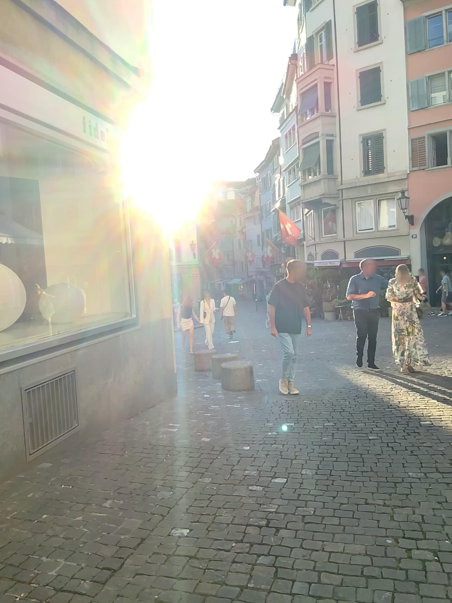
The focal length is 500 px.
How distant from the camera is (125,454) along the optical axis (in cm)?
421

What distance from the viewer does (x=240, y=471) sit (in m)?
3.82

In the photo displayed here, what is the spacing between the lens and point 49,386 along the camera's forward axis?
4250 mm

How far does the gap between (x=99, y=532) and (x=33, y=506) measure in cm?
60

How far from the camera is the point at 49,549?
8.85 feet

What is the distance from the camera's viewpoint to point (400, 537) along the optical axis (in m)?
2.71

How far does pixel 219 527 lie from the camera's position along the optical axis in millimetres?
2906

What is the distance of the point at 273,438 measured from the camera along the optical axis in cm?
467

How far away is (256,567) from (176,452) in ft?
6.25

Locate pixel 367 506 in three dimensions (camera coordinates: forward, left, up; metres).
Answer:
(3.11, -0.88, -1.31)

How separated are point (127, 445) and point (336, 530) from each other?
2.21 meters

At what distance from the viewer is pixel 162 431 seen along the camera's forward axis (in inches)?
194

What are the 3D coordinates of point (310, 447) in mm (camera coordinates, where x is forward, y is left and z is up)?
(4344, -743, -1322)

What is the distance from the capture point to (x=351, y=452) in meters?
4.16

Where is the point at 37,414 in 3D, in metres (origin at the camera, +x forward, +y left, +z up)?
(4.08, 1.52, -0.97)
